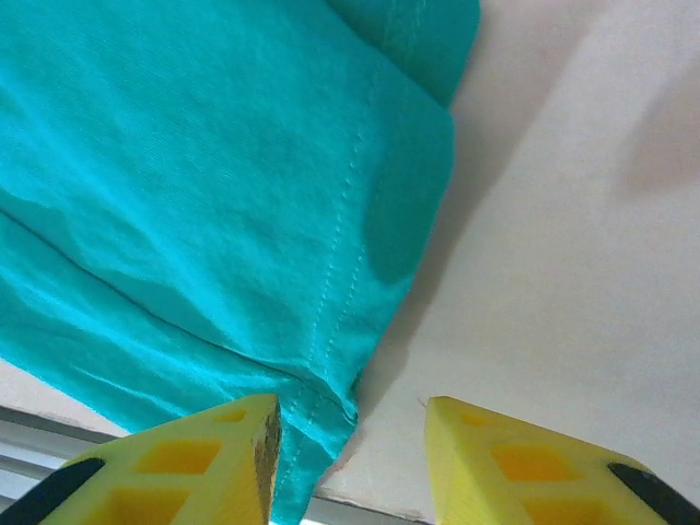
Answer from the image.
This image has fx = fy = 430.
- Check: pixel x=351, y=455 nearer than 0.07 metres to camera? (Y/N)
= N
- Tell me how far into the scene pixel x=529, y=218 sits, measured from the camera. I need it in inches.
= 3.6
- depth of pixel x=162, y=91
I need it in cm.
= 8.5
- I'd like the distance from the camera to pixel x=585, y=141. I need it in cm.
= 8.4
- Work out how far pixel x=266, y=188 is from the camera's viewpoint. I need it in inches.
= 3.6
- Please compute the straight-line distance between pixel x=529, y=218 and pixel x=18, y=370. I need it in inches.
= 7.5
